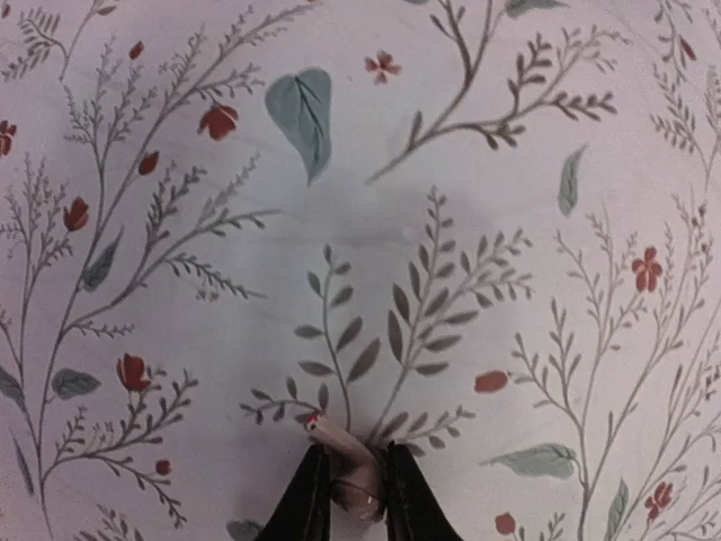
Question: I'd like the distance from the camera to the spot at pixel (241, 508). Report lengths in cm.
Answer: 9.5

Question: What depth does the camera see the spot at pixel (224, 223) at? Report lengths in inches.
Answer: 3.9

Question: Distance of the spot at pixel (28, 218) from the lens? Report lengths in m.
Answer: 0.099

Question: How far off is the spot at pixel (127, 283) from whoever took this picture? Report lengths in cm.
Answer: 9.8

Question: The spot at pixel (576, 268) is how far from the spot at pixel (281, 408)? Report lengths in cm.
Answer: 9.0

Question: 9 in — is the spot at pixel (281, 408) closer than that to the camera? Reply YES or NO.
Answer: YES.

